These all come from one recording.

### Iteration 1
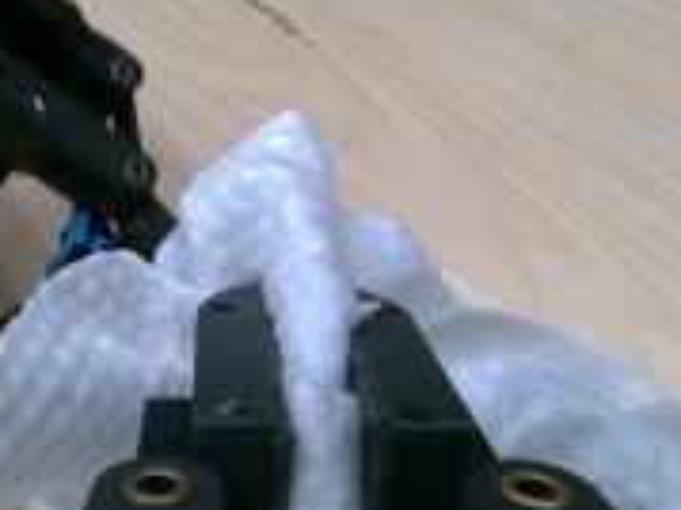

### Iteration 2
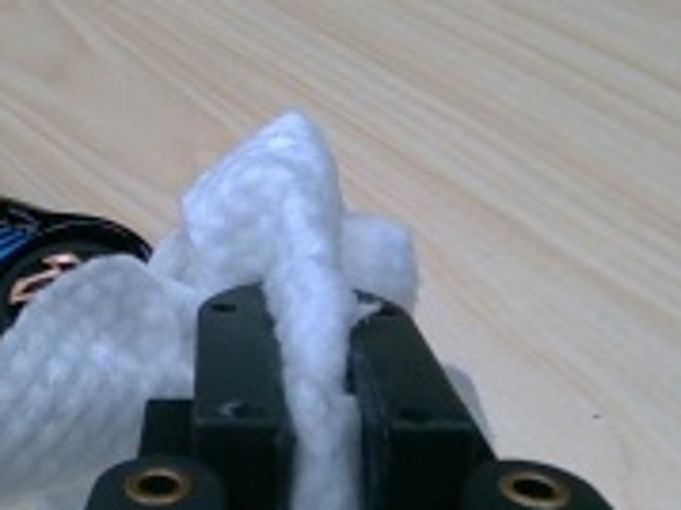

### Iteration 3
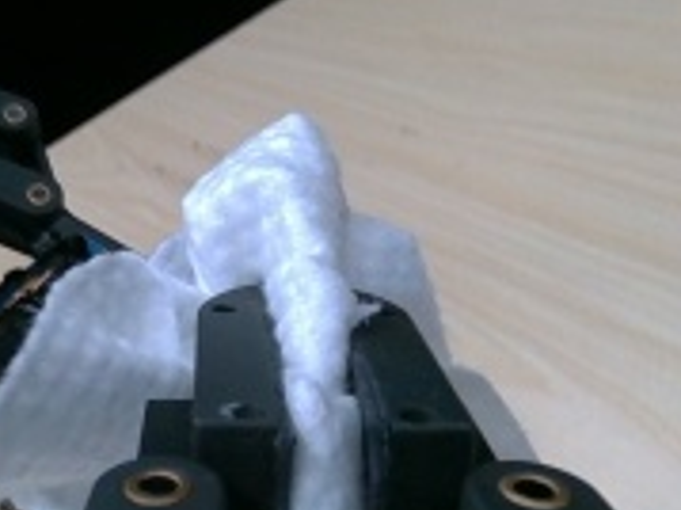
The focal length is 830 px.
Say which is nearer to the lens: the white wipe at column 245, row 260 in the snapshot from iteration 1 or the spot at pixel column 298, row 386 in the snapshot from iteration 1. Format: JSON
{"estimate": "spot at pixel column 298, row 386 in the snapshot from iteration 1"}
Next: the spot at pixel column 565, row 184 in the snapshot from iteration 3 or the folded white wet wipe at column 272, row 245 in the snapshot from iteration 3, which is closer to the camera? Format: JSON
{"estimate": "folded white wet wipe at column 272, row 245 in the snapshot from iteration 3"}
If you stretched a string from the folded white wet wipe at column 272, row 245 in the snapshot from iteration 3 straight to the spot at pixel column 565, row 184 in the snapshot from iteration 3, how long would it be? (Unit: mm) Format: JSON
{"estimate_mm": 235}
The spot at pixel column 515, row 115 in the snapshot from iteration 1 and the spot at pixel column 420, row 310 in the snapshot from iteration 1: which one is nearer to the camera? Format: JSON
{"estimate": "spot at pixel column 420, row 310 in the snapshot from iteration 1"}
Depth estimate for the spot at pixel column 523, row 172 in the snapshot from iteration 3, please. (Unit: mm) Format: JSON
{"estimate_mm": 337}
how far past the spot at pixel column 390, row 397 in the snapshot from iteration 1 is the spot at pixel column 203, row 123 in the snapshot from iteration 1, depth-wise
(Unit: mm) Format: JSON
{"estimate_mm": 193}
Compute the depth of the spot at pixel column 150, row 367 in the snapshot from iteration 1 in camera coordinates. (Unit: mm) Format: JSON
{"estimate_mm": 97}
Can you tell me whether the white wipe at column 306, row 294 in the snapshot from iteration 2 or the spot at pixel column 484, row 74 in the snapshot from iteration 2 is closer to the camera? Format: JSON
{"estimate": "white wipe at column 306, row 294 in the snapshot from iteration 2"}
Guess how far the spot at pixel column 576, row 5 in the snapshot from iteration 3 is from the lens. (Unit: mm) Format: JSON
{"estimate_mm": 440}
